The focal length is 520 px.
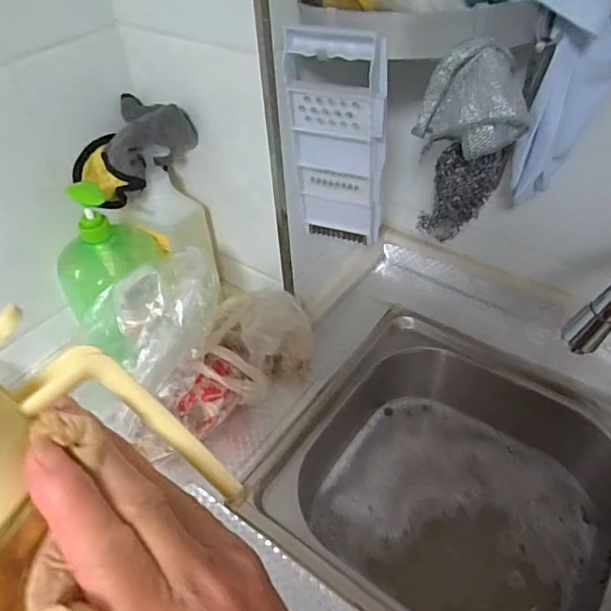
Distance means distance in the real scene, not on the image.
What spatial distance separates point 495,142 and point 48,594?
1.553 ft

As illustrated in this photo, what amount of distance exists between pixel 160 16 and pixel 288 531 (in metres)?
0.596

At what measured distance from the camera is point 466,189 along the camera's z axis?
0.539 m

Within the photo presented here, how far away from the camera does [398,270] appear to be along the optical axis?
88.2cm

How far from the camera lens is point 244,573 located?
0.183m

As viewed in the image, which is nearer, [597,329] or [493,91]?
[597,329]

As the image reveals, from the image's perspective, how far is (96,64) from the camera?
603mm

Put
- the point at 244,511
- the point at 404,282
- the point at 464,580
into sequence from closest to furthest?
the point at 244,511, the point at 464,580, the point at 404,282

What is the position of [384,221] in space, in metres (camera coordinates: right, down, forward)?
(0.134, -0.142, 0.874)

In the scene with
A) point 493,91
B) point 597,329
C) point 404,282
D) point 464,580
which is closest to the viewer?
point 597,329

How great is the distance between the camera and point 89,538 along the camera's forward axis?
0.156m

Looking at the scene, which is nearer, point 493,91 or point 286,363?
point 493,91

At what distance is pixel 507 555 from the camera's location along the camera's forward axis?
0.667 m

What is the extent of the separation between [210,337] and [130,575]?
1.504ft

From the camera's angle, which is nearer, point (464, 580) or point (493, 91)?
point (493, 91)

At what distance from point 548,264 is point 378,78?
1.413ft

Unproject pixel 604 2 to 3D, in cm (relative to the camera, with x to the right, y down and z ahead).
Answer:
(26.3, -26.6, 45.3)

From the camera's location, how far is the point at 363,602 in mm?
519

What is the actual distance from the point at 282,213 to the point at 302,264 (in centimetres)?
10.6

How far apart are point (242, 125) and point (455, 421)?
0.540 metres

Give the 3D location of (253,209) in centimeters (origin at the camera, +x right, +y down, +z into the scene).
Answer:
(-6.7, -12.5, 67.2)

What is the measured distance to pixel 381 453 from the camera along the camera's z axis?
0.773m

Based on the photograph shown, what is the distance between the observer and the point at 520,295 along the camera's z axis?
0.798 metres
